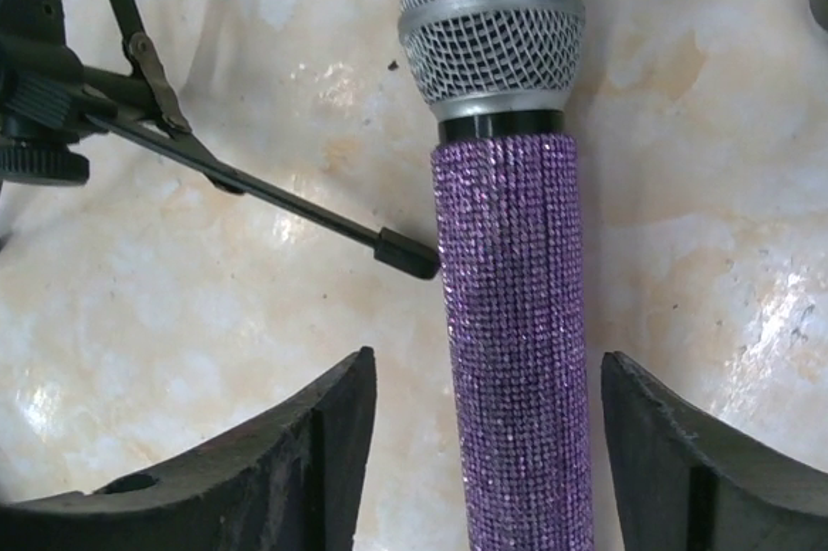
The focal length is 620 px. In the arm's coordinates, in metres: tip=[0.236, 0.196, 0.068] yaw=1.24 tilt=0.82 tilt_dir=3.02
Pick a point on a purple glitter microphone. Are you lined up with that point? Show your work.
Purple glitter microphone: at (493, 7)
Spot straight below the gripper: (498, 354)
Offset right in the image ≈ 0.000 m
Offset up in the image ≈ 0.087 m
Image right, in the arm's axes = (cos(yaw), sin(yaw)) = (cos(1.24), sin(1.24)) = (0.325, 0.946)
Image up, in the arm's axes = (-sin(yaw), cos(yaw)) = (-0.946, 0.325)
Move = offset right × image right + offset up × image up = 0.000 × (0.325, 0.946) + 0.087 × (-0.946, 0.325) = (-0.082, 0.028) m
Target = tip + move = (0.236, 0.196) + (-0.082, 0.028) = (0.154, 0.224) m
Distance to move = √((-0.082)² + 0.028²) = 0.087 m
Lined up (within 0.02 m)? 0.087 ≥ 0.02, so no
